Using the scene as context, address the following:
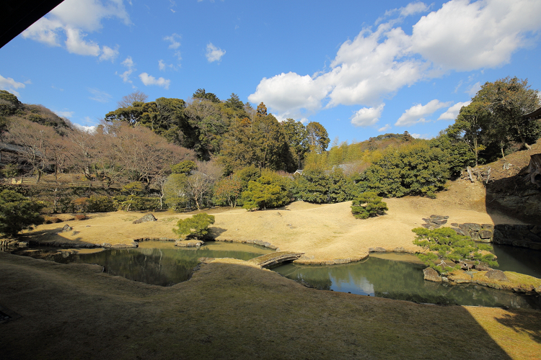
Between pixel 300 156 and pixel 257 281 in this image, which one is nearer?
pixel 257 281

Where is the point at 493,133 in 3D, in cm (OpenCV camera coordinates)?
(1928, -402, 1981)

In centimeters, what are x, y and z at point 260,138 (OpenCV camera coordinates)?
(-118, -504, 2789)

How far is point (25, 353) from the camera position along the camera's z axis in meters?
3.11

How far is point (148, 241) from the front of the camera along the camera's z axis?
14.7 m

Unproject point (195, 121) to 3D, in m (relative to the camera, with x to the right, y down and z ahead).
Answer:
(-11.53, -9.08, 35.44)

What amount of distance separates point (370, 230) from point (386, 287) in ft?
21.5

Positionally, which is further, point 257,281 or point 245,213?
point 245,213

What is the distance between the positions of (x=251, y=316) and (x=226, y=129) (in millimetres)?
33514

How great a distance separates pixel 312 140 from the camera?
42531 mm

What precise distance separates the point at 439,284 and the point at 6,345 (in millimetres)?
11306

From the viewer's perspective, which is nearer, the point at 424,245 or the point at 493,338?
the point at 493,338

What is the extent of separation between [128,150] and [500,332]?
29.5 metres

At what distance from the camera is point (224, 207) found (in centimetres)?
2419

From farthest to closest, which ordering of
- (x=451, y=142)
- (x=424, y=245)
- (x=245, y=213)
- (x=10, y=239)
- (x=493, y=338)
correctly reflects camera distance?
(x=451, y=142)
(x=245, y=213)
(x=10, y=239)
(x=424, y=245)
(x=493, y=338)

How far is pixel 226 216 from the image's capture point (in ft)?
60.0

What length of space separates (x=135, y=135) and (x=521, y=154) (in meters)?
36.7

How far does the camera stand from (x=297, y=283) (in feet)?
25.1

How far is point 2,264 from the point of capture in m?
7.38

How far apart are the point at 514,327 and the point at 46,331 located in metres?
8.64

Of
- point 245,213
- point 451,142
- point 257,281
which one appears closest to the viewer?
point 257,281

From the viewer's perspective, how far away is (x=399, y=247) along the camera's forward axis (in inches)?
494

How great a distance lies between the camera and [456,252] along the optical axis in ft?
28.1
